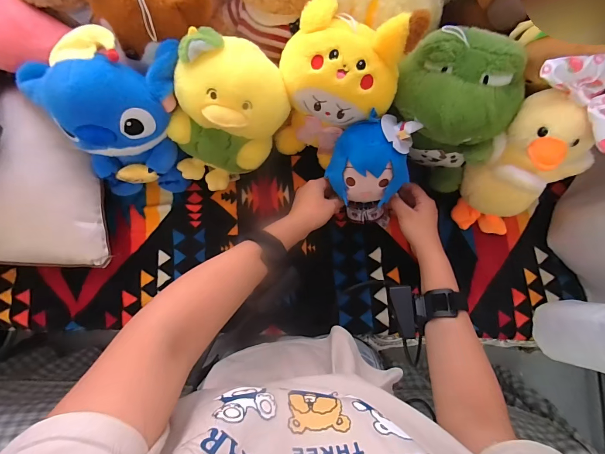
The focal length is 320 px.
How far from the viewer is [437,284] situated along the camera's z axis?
418mm

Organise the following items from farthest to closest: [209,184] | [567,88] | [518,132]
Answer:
[209,184] > [518,132] > [567,88]

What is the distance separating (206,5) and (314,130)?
0.667ft

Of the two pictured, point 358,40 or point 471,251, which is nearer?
point 358,40

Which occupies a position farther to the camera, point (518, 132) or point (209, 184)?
point (209, 184)

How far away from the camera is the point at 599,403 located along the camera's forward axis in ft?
3.408

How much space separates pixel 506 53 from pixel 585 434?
136.8 cm

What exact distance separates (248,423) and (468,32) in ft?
1.492

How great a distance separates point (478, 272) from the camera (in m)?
0.516

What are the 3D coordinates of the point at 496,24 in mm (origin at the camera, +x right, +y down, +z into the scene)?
(238, -249, 392)

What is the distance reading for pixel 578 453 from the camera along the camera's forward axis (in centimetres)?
74.8

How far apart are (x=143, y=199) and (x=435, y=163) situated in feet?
1.550

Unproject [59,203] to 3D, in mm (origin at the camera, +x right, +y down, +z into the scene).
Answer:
(-330, -32, 432)

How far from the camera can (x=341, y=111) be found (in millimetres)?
415

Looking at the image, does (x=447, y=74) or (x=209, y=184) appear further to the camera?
(x=209, y=184)

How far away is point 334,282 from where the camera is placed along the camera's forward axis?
1.673 feet

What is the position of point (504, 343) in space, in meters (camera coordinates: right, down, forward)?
(0.340, 0.196, 0.535)

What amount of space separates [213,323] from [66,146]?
0.344 m

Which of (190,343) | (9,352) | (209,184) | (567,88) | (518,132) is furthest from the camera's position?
(9,352)

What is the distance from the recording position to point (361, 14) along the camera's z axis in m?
0.421

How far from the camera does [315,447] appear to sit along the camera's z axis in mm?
219

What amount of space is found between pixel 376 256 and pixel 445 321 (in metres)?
0.155

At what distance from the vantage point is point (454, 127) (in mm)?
378
